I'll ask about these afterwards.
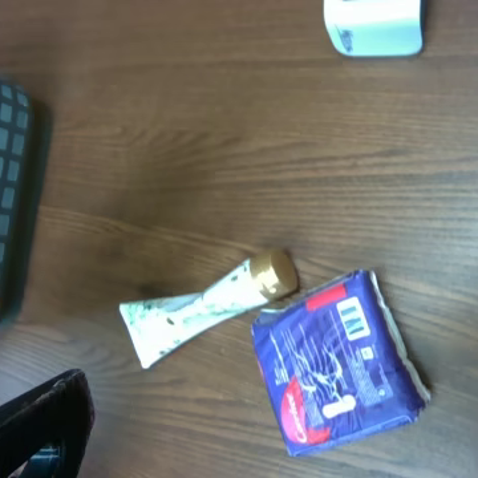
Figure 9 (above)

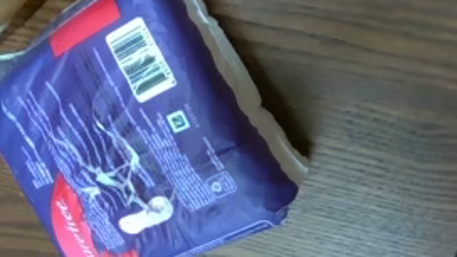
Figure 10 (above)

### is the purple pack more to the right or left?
left

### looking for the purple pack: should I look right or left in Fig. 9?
right

